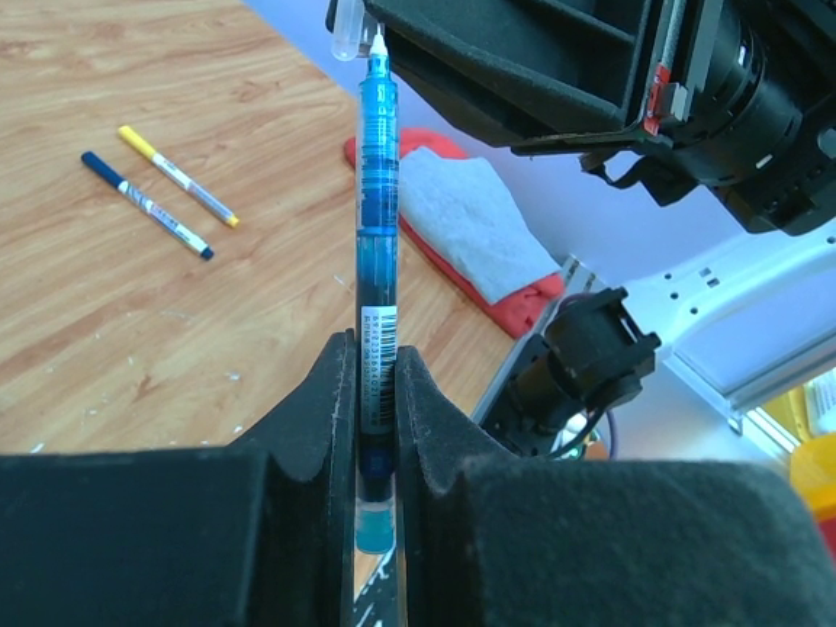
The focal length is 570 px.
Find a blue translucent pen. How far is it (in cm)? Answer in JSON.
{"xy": [376, 176], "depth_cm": 12.7}
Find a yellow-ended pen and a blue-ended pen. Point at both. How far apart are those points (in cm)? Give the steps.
Yellow-ended pen: pixel (128, 134), depth ≈ 52.5 cm
Blue-ended pen: pixel (89, 158), depth ≈ 48.5 cm
Difference in the image plane ≈ 3.6 cm
Depth difference = 52.5 - 48.5 = 4.0 cm
Straight-line distance = sqrt(difference in the image plane^2 + depth difference^2) = sqrt(3.6^2 + 4.0^2) = 5.4 cm
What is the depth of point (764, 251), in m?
0.433
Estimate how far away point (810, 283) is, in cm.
66.3
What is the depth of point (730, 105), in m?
0.202
